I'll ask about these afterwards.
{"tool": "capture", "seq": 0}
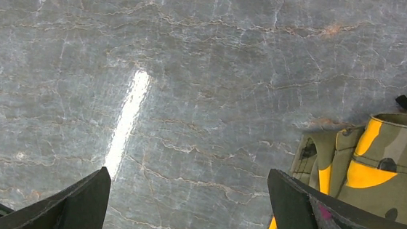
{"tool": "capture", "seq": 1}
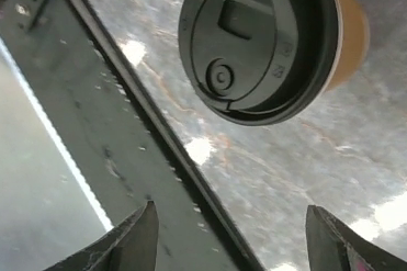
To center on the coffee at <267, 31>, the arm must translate right.
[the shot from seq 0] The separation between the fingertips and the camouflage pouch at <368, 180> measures 215 mm.
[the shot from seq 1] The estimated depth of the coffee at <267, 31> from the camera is 192 mm.
